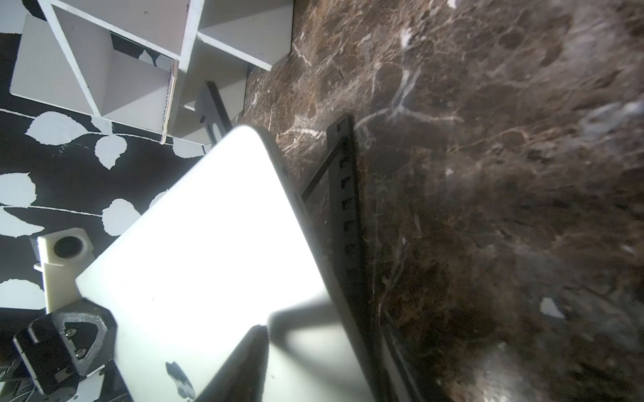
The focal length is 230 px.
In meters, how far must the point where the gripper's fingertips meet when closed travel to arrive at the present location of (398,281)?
0.07

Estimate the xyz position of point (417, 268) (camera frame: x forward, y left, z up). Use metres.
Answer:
(0.131, -0.057, -0.034)

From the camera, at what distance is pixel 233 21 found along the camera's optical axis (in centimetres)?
26.9

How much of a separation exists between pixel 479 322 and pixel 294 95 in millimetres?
278

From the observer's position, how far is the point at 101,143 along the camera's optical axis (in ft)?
2.05

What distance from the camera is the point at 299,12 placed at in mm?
304

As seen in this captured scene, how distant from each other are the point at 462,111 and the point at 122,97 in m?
0.65

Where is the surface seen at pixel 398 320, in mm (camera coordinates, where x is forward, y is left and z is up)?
(136, -48, -64)

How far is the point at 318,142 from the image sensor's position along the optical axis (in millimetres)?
231

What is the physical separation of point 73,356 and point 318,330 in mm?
250

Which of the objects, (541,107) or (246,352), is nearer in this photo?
(246,352)

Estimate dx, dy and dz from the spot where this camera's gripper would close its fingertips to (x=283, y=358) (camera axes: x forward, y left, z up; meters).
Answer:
(0.005, 0.017, -0.013)

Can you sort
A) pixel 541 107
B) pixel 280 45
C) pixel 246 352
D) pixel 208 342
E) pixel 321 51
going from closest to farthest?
pixel 246 352, pixel 541 107, pixel 208 342, pixel 321 51, pixel 280 45

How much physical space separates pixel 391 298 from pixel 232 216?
107 millimetres

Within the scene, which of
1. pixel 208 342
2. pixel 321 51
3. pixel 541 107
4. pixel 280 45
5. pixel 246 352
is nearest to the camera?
pixel 246 352

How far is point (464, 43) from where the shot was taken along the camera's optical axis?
0.412 feet

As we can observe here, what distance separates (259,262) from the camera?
0.308 feet

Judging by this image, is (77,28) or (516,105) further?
(77,28)

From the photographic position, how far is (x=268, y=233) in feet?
0.29

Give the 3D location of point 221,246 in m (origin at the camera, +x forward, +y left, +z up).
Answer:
(0.102, 0.044, -0.017)

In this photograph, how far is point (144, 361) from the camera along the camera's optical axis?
168mm

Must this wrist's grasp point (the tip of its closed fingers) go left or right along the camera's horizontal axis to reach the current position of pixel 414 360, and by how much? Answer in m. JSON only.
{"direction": "right", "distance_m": 0.053}

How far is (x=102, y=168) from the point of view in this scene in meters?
0.63

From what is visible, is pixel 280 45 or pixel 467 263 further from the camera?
pixel 280 45

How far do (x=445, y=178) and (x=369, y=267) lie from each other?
0.238 ft

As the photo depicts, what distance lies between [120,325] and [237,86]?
1.401ft

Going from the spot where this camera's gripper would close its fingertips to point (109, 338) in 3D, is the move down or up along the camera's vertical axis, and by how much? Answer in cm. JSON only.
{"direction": "down", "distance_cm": 4.9}
